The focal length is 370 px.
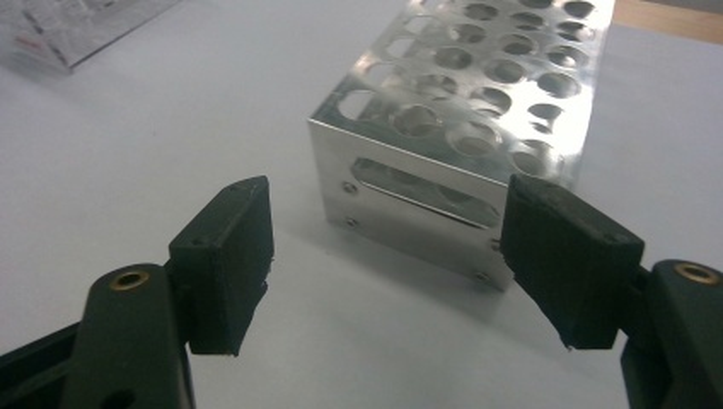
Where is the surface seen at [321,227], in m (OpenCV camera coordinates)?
(-0.022, 0.013, 0.207)

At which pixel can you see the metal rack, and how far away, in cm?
[461, 111], 14.9 cm

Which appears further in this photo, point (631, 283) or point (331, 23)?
point (331, 23)

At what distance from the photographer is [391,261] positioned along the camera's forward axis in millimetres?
193

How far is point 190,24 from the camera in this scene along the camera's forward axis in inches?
13.30

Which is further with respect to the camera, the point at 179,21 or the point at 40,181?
the point at 179,21

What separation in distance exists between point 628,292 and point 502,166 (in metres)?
0.068

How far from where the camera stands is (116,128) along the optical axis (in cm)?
25.9

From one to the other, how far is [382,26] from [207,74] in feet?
0.506

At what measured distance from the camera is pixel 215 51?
311mm

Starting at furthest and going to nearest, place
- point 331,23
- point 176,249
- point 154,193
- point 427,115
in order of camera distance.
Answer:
1. point 331,23
2. point 154,193
3. point 427,115
4. point 176,249

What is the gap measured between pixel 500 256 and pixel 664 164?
0.492 ft

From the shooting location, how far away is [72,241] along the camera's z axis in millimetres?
206

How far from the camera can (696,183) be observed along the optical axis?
0.218 m

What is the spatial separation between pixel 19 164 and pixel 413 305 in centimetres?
26.7

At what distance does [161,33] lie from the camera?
0.330 m

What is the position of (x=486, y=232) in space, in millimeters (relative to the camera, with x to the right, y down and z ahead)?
(52, 12, 153)

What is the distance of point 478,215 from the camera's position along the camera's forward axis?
0.504ft
